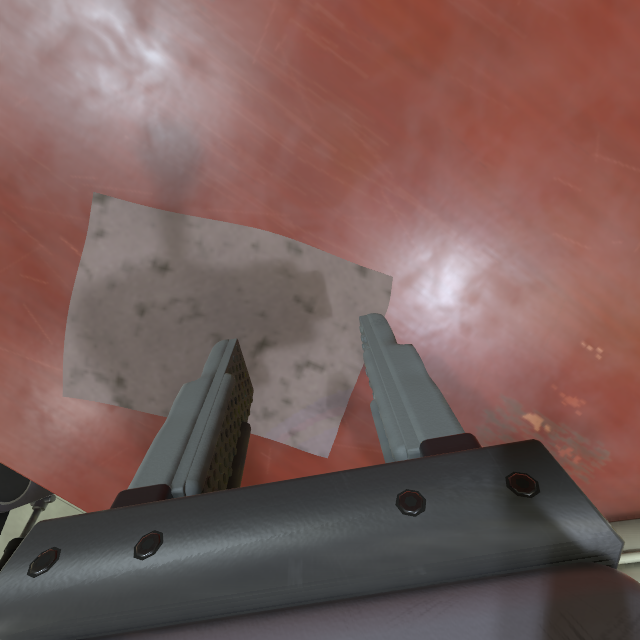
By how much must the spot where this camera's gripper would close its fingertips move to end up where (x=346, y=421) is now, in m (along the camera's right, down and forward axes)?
(0.025, 0.054, 0.086)

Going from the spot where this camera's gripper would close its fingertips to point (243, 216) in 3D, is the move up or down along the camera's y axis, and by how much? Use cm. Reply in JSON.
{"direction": "up", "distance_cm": 7.7}

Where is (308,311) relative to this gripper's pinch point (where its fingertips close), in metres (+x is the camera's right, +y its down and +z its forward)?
(0.000, -0.020, 0.069)

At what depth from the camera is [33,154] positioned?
207 millimetres

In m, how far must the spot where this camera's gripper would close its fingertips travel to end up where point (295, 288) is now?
0.075

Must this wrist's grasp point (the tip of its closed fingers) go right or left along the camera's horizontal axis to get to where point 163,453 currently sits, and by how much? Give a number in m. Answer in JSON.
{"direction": "left", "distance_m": 0.033}

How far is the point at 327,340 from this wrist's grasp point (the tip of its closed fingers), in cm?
7.4

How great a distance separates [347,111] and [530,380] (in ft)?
0.657

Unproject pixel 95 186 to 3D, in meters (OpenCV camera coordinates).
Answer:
(-0.134, -0.080, 0.209)

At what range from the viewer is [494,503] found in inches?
2.11

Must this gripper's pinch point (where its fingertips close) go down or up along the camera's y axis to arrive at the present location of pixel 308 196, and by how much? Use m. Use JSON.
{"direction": "up", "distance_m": 0.088}

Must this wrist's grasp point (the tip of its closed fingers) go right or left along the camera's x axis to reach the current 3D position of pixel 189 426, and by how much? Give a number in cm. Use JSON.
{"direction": "left", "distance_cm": 3.0}

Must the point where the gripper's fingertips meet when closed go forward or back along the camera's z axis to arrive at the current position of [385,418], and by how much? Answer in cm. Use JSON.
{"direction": "back", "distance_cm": 6.2}

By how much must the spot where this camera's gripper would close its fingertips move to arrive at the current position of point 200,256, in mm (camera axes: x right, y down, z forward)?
(-67, -54, 63)

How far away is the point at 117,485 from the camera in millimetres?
255

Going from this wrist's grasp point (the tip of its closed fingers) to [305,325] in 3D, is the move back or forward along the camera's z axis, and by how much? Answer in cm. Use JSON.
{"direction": "forward", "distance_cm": 7.1}

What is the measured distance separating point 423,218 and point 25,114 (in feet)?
0.780

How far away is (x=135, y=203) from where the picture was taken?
21.0 centimetres

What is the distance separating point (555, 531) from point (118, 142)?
253 millimetres

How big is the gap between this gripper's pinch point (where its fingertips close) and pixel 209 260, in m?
0.103
